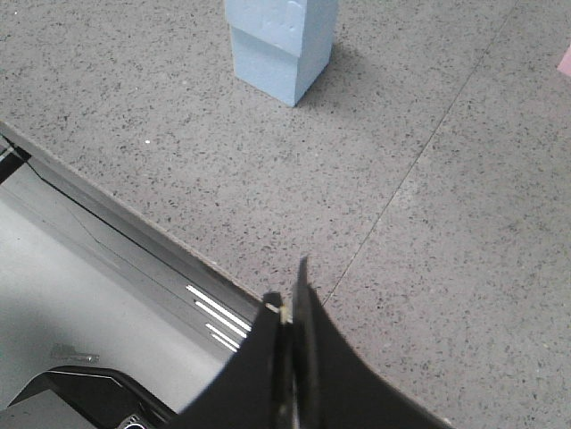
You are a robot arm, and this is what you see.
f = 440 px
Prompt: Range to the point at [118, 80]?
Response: The depth is 0.360 m.

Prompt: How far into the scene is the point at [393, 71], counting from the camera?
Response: I'd say 0.382 m.

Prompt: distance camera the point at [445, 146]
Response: 0.351 m, roughly.

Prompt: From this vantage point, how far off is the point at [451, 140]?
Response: About 0.353 m from the camera.

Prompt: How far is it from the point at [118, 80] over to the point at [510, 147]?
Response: Just about 0.321 m.

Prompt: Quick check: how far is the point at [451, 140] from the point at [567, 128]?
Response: Estimated: 0.102 m.

